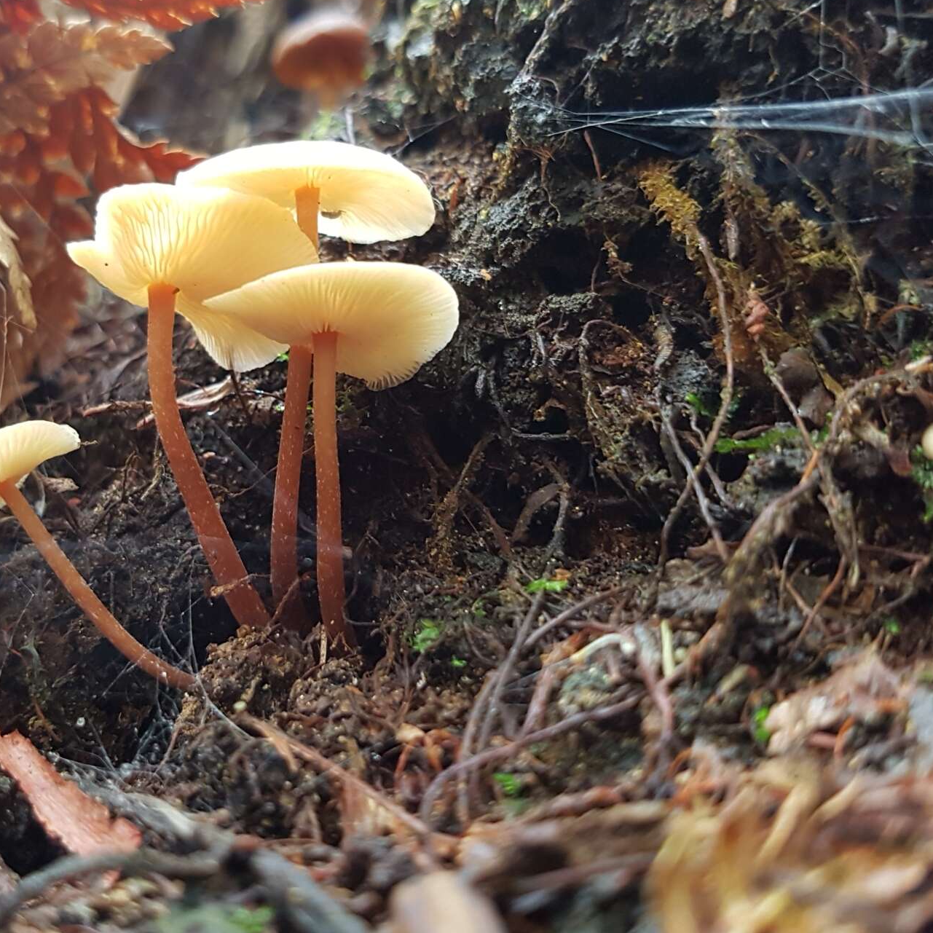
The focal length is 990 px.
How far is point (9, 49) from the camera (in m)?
0.153
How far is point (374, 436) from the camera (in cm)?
14.4
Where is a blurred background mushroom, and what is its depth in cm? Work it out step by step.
Location: (323, 54)
Edge pixels: (277, 81), (368, 29)
Apparent span = √((368 - 277)² + (81 - 29)²) = 105 px
True span ≈ 2.0 cm
Distance from the camera = focal length × true span / apparent span = 990 × 2.0 / 105 = 18.9 cm
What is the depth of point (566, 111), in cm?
14.0
